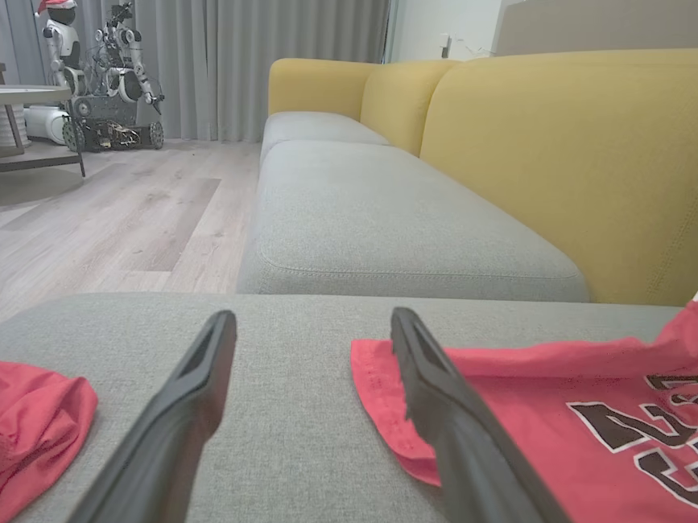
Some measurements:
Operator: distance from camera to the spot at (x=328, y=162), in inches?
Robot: 43.0 in
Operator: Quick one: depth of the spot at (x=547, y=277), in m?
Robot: 0.638 m
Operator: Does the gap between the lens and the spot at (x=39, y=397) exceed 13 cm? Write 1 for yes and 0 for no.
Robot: 1
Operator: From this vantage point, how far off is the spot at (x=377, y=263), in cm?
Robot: 59.1 cm
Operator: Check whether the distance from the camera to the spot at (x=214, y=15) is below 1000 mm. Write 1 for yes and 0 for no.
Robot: 0
